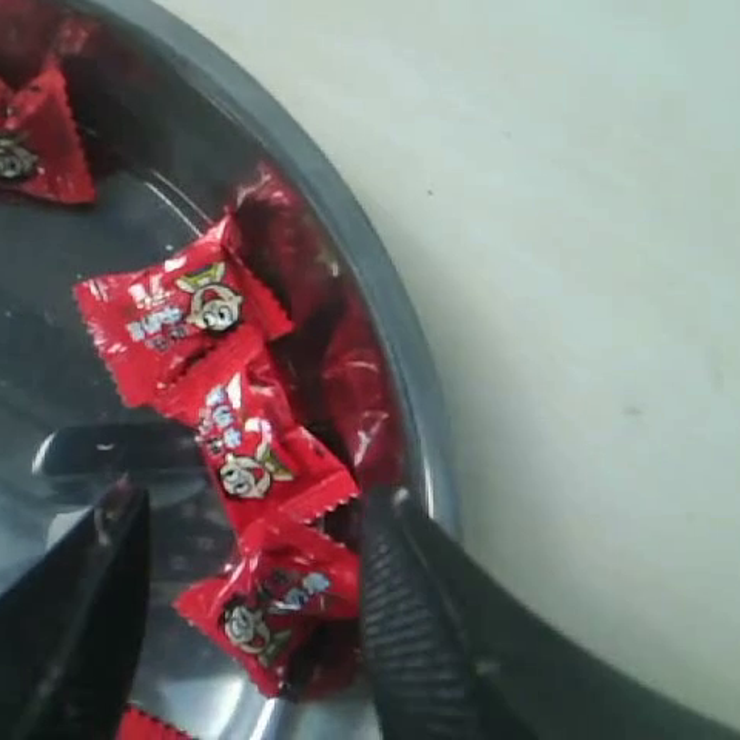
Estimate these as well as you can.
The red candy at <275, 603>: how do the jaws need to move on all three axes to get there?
right 0.00 m, down 0.03 m and forward 0.02 m

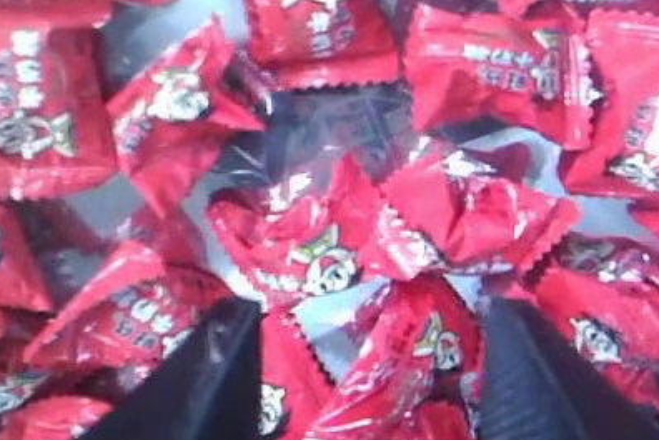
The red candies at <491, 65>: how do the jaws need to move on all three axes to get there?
right 0.02 m, up 0.03 m and forward 0.04 m

